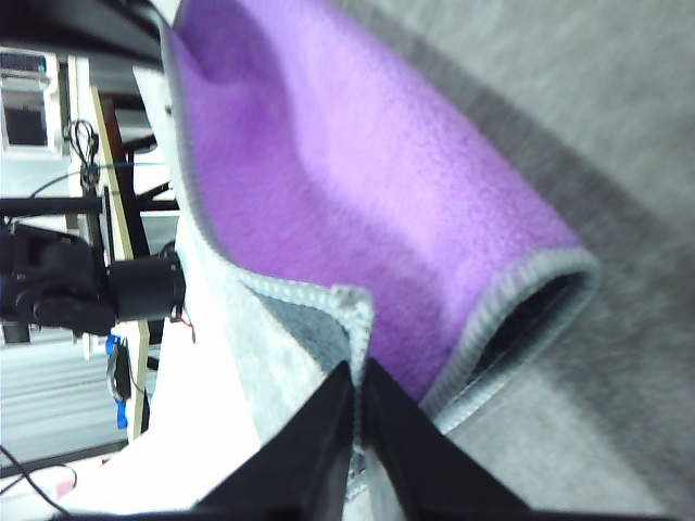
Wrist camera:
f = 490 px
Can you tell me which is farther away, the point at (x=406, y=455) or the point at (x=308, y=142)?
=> The point at (x=308, y=142).
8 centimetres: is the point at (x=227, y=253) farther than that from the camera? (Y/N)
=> Y.
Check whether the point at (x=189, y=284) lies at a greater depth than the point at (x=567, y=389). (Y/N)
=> Y.
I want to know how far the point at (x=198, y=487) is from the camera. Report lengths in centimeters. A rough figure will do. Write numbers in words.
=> Forty-nine centimetres.
